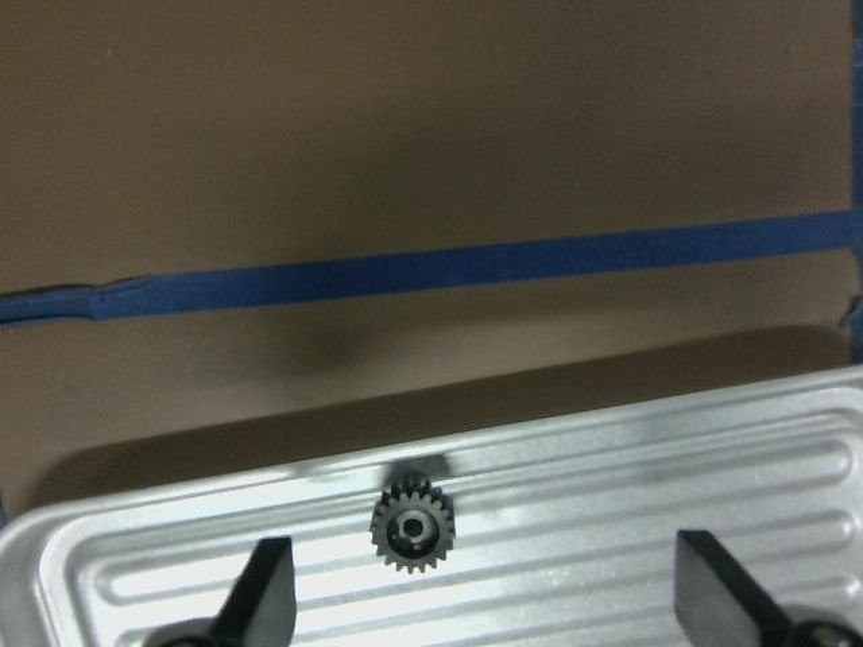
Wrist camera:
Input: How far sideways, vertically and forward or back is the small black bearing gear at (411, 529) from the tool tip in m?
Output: left: 0.017, up: 0.006, back: 0.001
